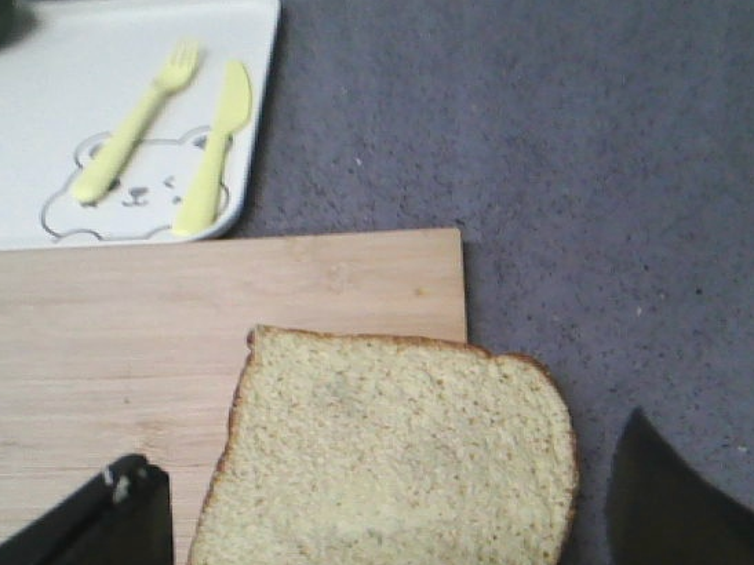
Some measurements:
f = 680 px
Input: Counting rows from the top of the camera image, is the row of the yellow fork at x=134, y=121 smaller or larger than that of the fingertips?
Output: Smaller
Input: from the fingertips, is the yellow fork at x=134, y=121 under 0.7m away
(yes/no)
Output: Yes
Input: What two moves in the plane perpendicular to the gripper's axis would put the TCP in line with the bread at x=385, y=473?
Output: Right: 0.002m and down: 0.084m
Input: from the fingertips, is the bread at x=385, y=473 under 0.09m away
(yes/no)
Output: No
